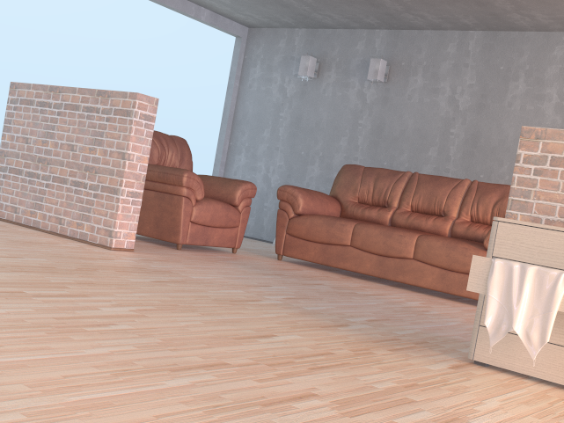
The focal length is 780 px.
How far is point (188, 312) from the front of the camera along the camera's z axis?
3244 mm

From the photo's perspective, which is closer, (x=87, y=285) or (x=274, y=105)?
(x=87, y=285)

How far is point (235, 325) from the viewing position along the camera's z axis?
313 centimetres

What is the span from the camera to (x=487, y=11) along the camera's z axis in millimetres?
6979

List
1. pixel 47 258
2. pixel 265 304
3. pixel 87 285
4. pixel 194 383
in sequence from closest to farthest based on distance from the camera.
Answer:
pixel 194 383 → pixel 87 285 → pixel 265 304 → pixel 47 258

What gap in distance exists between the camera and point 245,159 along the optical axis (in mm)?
9220

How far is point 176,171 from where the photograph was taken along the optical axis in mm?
5961

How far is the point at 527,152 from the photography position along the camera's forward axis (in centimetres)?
362

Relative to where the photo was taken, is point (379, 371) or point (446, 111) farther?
point (446, 111)

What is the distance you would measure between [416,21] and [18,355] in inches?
253

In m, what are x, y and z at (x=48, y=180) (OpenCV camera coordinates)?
(-1.68, -0.22, 5.58)

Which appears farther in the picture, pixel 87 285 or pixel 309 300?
pixel 309 300

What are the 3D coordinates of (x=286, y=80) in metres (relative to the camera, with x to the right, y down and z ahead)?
(0.05, -1.50, 8.98)

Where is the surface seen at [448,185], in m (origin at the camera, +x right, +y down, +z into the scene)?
(1.41, -0.22, 6.69)

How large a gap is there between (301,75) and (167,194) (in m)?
3.22

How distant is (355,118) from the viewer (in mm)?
8413

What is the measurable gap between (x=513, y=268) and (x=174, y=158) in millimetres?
4251

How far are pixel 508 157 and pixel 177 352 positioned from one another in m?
5.61

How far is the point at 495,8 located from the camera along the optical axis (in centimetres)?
683

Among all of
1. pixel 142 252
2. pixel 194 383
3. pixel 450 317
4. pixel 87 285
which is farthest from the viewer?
pixel 142 252

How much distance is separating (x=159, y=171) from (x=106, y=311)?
319 centimetres

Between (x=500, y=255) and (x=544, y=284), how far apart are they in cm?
35

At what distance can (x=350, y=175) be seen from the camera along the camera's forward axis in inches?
285
